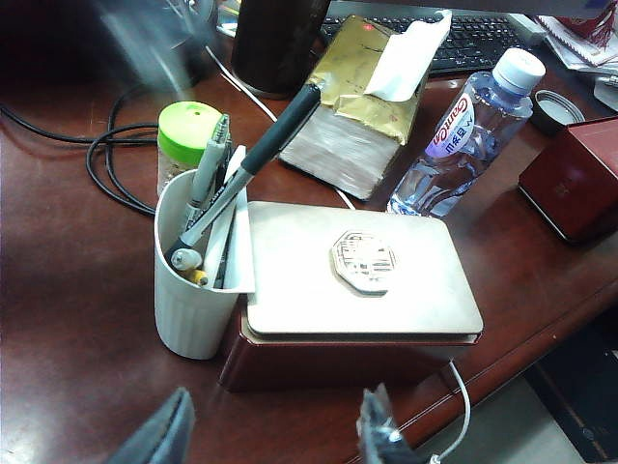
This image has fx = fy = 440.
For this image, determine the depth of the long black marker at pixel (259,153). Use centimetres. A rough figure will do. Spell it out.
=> Twenty-four centimetres.
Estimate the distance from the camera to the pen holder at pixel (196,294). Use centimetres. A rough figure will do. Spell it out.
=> Twenty-three centimetres.
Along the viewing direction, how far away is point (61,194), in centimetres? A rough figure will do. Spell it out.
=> Thirty-five centimetres.
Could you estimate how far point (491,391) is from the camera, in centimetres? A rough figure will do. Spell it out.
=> Thirty-seven centimetres.
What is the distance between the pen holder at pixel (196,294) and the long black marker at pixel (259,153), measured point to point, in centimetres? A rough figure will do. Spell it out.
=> Eight centimetres.
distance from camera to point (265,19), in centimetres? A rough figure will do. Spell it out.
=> Forty-four centimetres.
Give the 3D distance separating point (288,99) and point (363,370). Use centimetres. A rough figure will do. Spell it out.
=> Thirty-three centimetres.
